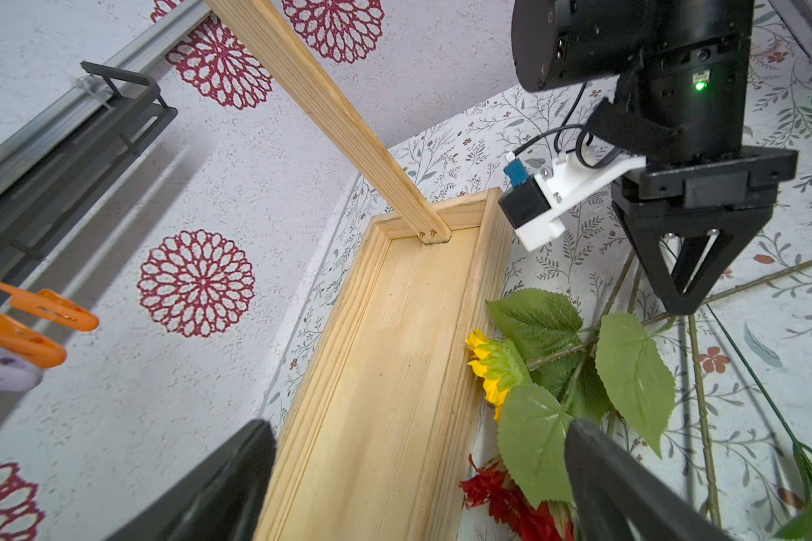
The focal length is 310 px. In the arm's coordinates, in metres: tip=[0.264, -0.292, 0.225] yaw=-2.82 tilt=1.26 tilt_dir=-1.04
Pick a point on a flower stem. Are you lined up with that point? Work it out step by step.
Flower stem: pixel (693, 327)
Going straight down, the gripper lands at: (593, 504)
Gap right in the image ≈ 0.110 m
Gap up in the image ≈ 0.099 m
Image right, in the arm's axes = (cos(yaw), sin(yaw)) = (cos(-2.82), sin(-2.82)) = (-0.949, -0.316)
Image up, in the arm's axes = (-sin(yaw), cos(yaw)) = (0.316, -0.949)
Move = gap right · image right + gap up · image up = 0.110 · (-0.949, -0.316) + 0.099 · (0.316, -0.949) = (-0.073, -0.129) m
Target = tip + move = (0.264, -0.292) + (-0.073, -0.129) = (0.191, -0.421) m
Length of the move = √((-0.073)² + (-0.129)²) = 0.148 m
Lined up (within 0.02 m)? 0.148 ≥ 0.02, so no
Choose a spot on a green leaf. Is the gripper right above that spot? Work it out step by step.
Green leaf: pixel (637, 378)
Going straight down, the gripper lands at: (593, 504)
Gap right in the image ≈ 0.060 m
Gap up in the image ≈ 0.053 m
Image right, in the arm's axes = (cos(yaw), sin(yaw)) = (cos(-2.82), sin(-2.82)) = (-0.949, -0.316)
Image up, in the arm's axes = (-sin(yaw), cos(yaw)) = (0.316, -0.949)
Move = gap right · image right + gap up · image up = 0.060 · (-0.949, -0.316) + 0.053 · (0.316, -0.949) = (-0.040, -0.069) m
Target = tip + move = (0.264, -0.292) + (-0.040, -0.069) = (0.224, -0.361) m
Length of the move = √((-0.040)² + (-0.069)²) = 0.080 m
Lined up (within 0.02 m)? 0.080 ≥ 0.02, so no
